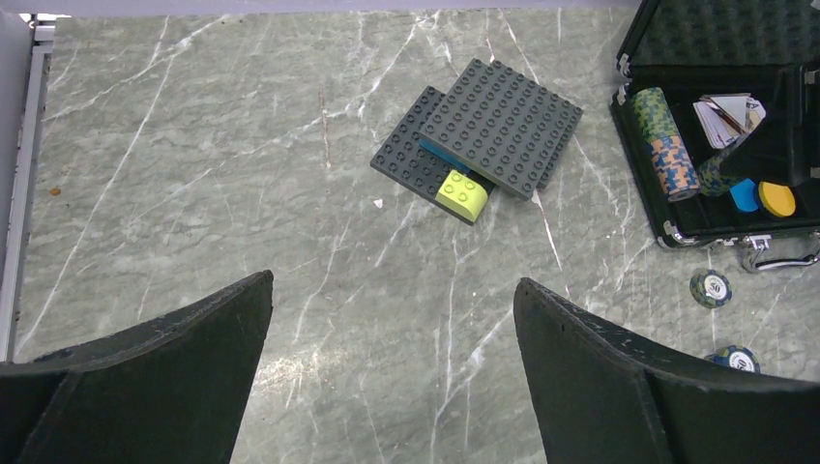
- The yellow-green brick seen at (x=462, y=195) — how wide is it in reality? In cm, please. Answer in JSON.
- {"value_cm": 4.7}
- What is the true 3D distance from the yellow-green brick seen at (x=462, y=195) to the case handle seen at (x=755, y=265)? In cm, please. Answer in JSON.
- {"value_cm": 35.5}
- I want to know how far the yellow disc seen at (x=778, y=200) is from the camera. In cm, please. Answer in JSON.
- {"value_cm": 49.2}
